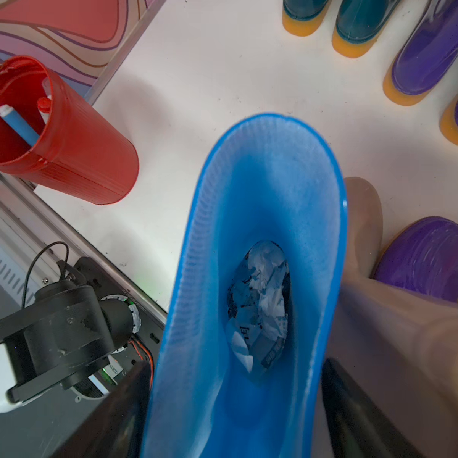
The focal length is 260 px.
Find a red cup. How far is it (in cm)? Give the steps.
Position in the image: (80, 159)
Endpoints: (33, 182), (72, 89)
Size in pixels = √((72 − 33)² + (182 − 89)²) = 101 px
True size ≈ 9.9 cm
Depth = focal length × true size ÷ size in pixels = 260 × 9.9 ÷ 101 = 25.5 cm
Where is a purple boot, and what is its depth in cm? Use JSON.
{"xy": [421, 264], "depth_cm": 26.7}
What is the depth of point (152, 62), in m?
0.407
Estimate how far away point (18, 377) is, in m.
0.211
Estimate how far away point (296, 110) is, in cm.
36.4
